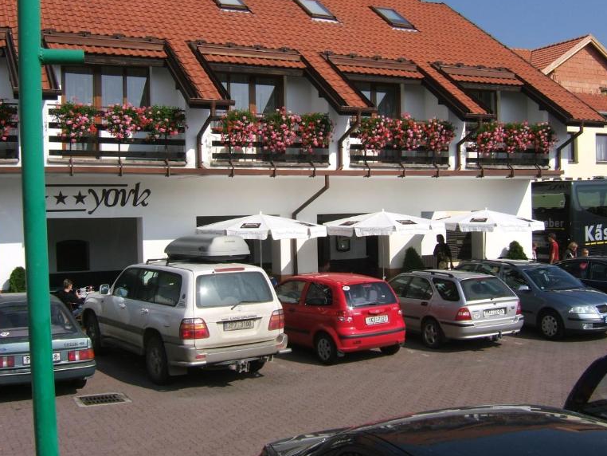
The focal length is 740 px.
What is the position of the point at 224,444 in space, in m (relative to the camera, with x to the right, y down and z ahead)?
(-0.93, 2.55, 8.70)

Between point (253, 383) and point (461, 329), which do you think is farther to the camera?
point (461, 329)

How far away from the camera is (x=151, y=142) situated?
1722 cm

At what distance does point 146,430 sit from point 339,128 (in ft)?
38.7

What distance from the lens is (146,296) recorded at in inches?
495

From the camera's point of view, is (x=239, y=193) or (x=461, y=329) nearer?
(x=461, y=329)

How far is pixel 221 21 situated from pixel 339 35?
3.69 metres

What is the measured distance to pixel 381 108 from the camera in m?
21.6

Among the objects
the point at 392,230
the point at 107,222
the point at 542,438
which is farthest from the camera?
the point at 107,222

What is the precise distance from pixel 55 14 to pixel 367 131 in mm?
8268

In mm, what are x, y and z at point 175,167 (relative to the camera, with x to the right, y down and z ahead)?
(-2985, -1404, 17442)

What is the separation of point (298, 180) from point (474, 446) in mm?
16341

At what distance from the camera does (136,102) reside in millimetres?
18215

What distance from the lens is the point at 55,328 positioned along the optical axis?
11.2 meters

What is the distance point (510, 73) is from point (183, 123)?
36.6 ft

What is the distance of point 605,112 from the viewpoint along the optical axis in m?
33.1

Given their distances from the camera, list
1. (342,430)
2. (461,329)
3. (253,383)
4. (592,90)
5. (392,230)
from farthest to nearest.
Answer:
(592,90) > (392,230) > (461,329) > (253,383) > (342,430)

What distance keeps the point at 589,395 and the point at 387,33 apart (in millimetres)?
19631

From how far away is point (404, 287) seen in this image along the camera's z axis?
53.0 ft

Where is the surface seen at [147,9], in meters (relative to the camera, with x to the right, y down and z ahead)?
(-4.16, -5.82, 20.09)

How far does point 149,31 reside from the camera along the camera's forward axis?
18.9 metres

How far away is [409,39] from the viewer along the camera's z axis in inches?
931

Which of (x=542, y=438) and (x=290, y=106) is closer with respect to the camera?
(x=542, y=438)
